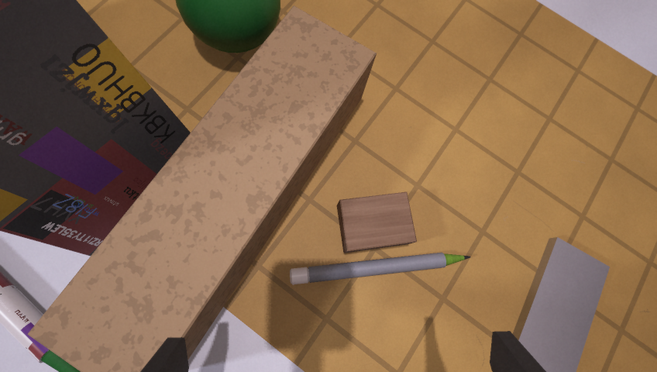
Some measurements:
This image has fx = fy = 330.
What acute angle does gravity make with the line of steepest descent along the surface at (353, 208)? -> 90 degrees
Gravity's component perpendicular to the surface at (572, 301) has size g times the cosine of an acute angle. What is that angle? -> 0 degrees
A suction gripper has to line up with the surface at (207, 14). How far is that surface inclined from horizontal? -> 63 degrees
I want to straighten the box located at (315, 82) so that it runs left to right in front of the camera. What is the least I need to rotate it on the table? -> 58 degrees
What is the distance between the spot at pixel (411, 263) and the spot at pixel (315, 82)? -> 0.105 m
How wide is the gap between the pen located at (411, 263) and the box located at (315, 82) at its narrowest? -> 0.019 m
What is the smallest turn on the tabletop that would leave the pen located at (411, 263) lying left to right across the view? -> 6 degrees
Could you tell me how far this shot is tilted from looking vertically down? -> 15 degrees
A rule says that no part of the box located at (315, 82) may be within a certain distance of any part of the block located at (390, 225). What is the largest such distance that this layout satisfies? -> 0.022 m
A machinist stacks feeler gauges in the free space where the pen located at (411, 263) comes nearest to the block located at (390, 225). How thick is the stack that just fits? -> 0.005 m
